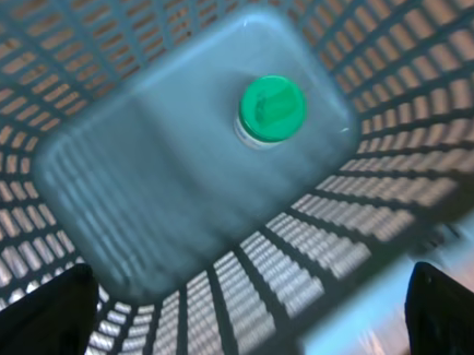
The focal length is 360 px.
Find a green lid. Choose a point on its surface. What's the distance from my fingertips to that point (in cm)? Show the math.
Where the fingertips would meet: pixel (230, 285), depth ~ 9.5 cm
Green lid: pixel (272, 104), depth ~ 35.2 cm
Forward = object depth - fingertip depth = 35.2 - 9.5 = 25.7 cm
Right of the fingertips ~ 3.9 cm
Down from the fingertips ~ -8.8 cm
Straight-line distance = sqrt(forward**2 + right**2 + down**2) = sqrt(25.7**2 + 3.9**2 + (-8.8)**2) = 27.4 cm
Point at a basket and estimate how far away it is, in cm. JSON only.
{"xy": [71, 69], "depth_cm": 33.3}
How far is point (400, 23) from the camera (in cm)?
30.3
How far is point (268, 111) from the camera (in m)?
0.351
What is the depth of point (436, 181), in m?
0.239
